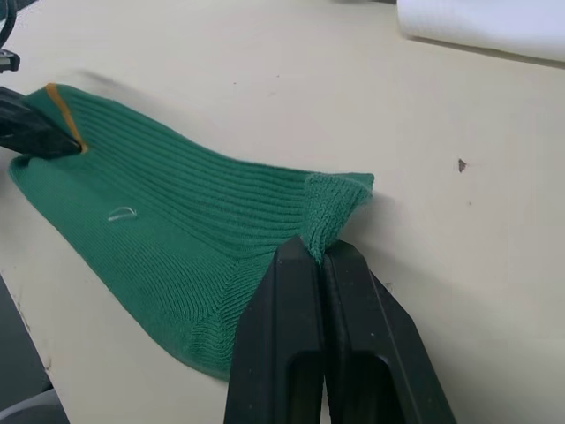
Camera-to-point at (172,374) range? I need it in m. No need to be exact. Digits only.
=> 0.10
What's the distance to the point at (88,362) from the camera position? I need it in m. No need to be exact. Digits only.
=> 0.11
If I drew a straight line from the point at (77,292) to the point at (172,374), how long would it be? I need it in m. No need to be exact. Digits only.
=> 0.06
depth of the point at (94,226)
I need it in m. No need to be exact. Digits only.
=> 0.16
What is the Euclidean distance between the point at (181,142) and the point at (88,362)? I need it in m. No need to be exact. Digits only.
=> 0.10
